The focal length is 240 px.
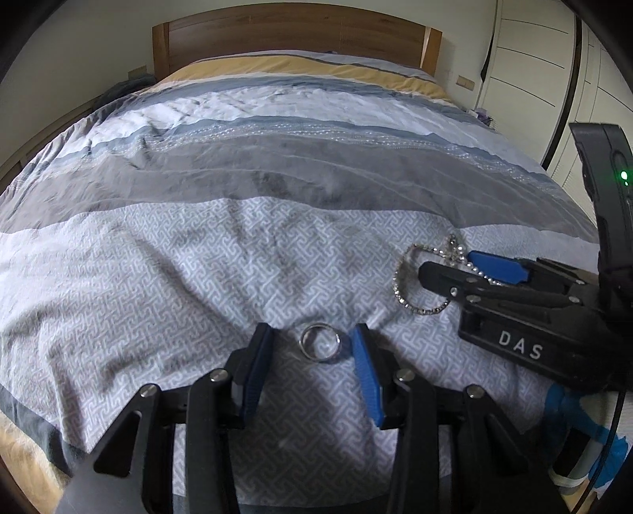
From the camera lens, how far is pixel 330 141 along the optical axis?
25.7 centimetres

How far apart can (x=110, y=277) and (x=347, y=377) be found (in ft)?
0.475

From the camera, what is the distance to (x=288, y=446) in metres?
0.074

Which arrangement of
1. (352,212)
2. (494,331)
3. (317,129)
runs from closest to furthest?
(494,331) → (352,212) → (317,129)

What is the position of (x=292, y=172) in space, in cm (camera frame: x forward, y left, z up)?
(19.1, 1.7, 7.7)

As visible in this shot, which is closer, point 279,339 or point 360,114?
point 279,339

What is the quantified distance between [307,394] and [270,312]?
0.042 m

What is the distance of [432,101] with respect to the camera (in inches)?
30.50

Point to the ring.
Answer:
(319, 347)

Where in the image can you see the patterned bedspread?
[166, 285]

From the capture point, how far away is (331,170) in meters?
0.199

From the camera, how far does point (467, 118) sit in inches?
25.61

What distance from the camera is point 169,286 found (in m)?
0.113

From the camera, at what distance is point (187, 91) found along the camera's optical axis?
584 mm

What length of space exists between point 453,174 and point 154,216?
306 millimetres

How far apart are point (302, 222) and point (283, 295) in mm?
55

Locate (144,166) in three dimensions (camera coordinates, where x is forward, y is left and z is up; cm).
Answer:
(20.8, 19.1, 11.3)

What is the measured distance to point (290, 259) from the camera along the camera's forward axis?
0.135 meters

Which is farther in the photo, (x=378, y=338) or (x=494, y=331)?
(x=378, y=338)
